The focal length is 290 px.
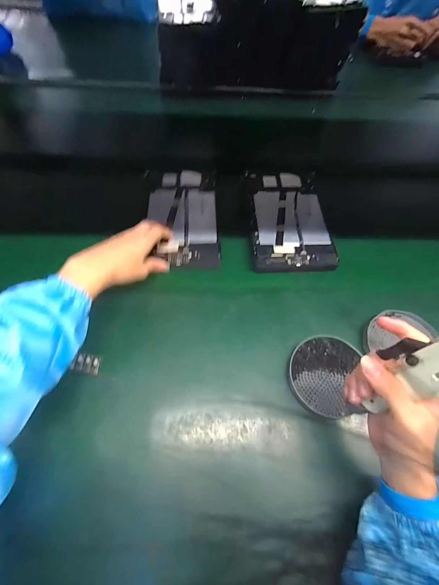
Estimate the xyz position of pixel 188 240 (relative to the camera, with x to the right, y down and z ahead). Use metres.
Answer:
(-0.056, -0.095, 0.524)

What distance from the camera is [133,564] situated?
34.7 cm

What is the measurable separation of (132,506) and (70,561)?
0.079 m

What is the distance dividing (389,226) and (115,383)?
1282mm

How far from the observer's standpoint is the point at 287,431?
0.385m

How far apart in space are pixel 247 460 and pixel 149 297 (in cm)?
28.0

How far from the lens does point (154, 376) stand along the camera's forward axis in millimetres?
445

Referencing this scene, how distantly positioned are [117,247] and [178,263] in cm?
11.7

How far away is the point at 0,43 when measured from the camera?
771mm

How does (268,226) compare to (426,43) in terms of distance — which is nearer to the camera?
(268,226)

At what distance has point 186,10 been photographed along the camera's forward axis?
2.299 feet

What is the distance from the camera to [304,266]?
0.498 m

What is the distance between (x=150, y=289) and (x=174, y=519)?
12.89 inches

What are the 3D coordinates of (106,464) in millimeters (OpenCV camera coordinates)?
(-152, 231, 384)

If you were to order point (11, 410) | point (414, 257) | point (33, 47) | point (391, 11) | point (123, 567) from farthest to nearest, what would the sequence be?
point (391, 11) → point (33, 47) → point (414, 257) → point (123, 567) → point (11, 410)

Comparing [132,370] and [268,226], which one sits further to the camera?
[268,226]

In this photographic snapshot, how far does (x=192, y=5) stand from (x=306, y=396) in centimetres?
92.7

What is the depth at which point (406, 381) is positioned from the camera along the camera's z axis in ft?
0.840

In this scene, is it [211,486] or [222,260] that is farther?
[222,260]

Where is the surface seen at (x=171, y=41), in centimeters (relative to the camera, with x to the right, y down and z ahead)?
(-11.9, -61.8, 70.5)

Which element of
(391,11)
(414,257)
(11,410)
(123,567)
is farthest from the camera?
(391,11)

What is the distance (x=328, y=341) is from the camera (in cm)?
43.2

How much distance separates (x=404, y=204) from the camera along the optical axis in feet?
3.902
